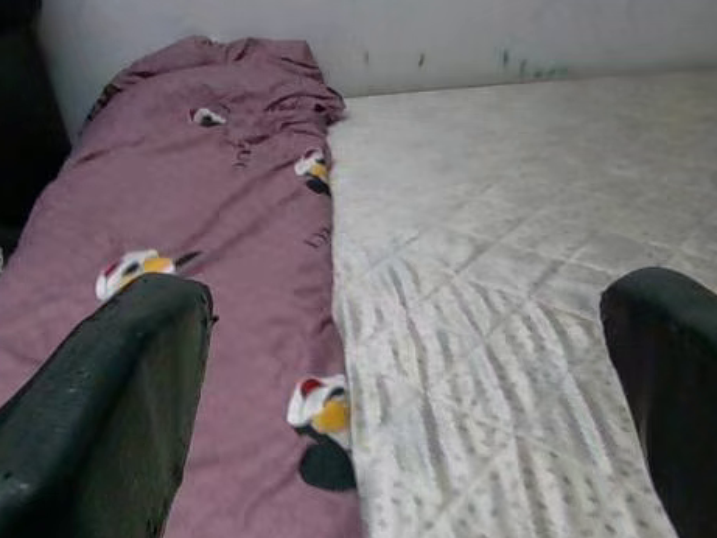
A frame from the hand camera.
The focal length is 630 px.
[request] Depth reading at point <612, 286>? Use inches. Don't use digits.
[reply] four inches
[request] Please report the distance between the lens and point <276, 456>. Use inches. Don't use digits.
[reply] twenty inches
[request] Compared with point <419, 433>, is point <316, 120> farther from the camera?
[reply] yes
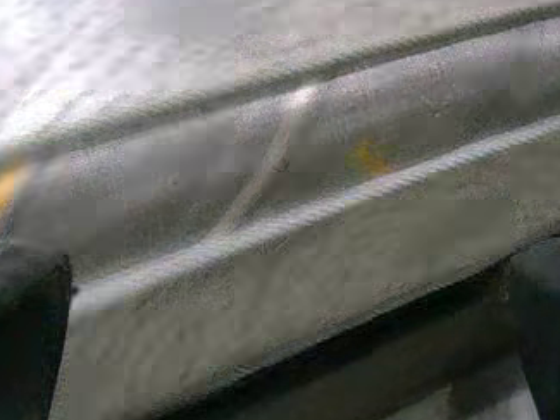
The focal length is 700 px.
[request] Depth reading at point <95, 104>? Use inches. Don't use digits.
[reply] twelve inches
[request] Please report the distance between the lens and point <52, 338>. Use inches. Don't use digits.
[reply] four inches
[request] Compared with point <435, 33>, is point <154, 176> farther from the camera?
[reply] no
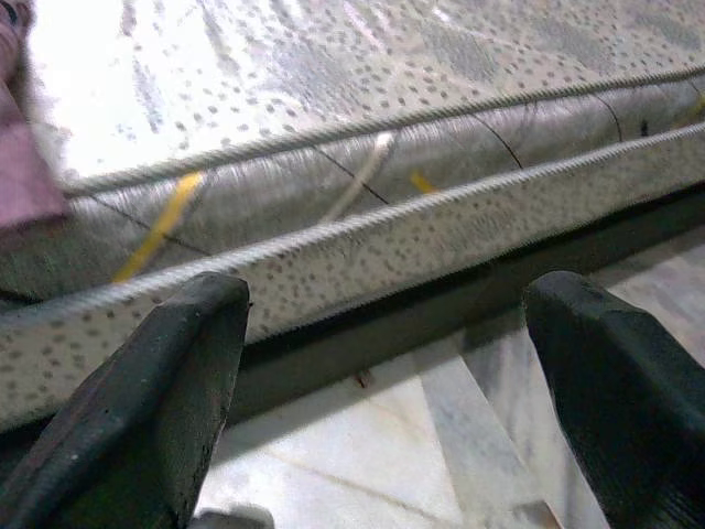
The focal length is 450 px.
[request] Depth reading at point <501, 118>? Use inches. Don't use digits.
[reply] fifteen inches
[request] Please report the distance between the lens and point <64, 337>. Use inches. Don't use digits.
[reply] eleven inches
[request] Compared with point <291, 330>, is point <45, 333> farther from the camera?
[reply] no
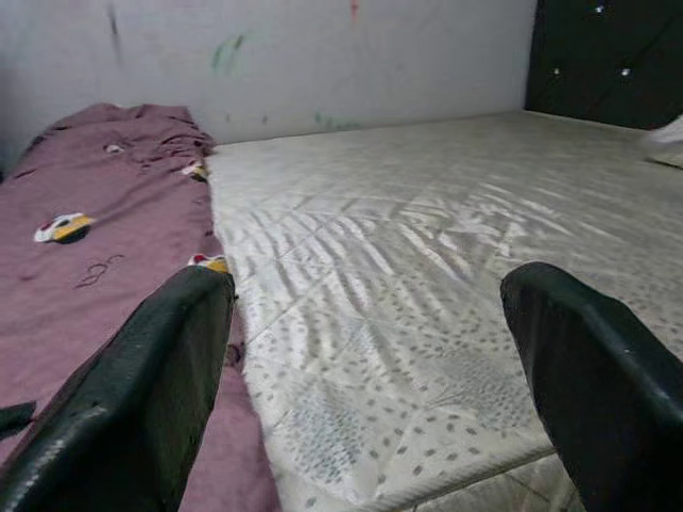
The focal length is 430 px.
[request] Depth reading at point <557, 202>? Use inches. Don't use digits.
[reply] thirty-one inches
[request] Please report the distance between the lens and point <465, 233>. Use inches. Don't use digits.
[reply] twenty-seven inches
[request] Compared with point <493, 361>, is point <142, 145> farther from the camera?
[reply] yes
